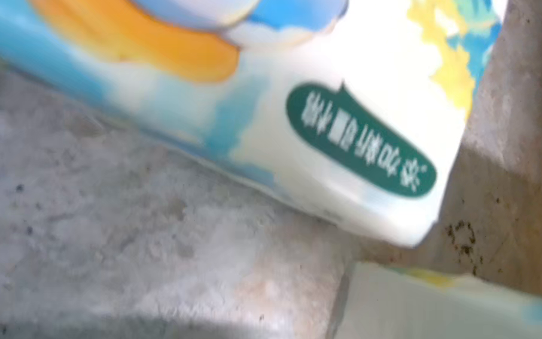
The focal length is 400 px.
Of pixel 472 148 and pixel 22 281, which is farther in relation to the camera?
pixel 472 148

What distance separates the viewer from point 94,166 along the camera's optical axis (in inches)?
5.03

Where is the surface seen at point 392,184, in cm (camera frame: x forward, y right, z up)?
(9.8, 3.1, -0.4)

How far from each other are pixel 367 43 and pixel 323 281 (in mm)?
94

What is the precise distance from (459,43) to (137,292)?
117 millimetres

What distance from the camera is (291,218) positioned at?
150 millimetres

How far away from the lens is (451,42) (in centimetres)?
10.0

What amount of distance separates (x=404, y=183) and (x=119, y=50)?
6.9 centimetres

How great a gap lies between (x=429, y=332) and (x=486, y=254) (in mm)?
96

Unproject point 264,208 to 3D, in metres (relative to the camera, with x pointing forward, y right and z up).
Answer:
(0.146, -0.001, -0.013)

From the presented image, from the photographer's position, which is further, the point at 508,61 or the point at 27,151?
the point at 508,61

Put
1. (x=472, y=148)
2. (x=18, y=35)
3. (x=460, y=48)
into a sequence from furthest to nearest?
(x=472, y=148) → (x=460, y=48) → (x=18, y=35)

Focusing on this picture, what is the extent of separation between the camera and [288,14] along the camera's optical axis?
0.281 ft

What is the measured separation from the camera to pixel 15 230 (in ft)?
0.398

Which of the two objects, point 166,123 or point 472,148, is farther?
point 472,148

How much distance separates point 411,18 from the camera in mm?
96

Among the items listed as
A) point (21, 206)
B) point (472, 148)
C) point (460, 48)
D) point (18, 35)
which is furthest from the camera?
point (472, 148)

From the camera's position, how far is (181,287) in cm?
13.7

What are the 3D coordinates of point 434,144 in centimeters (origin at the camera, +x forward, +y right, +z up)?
(10.0, 4.3, 0.6)

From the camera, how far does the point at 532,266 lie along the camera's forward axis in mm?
199

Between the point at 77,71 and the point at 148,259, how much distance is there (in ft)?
0.238

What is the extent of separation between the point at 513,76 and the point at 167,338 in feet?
0.622

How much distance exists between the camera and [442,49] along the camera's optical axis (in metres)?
0.099
